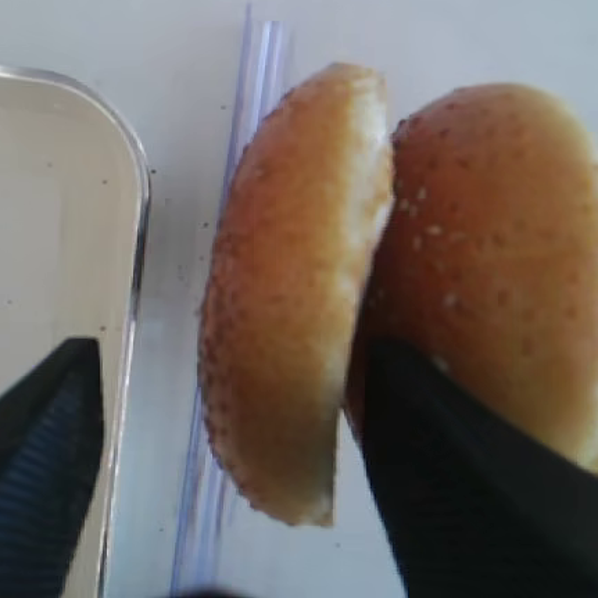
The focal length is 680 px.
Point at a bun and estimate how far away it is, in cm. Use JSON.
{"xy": [310, 194], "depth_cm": 10.2}
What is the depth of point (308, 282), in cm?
9.9
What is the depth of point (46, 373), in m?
0.102
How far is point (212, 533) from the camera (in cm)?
21.6
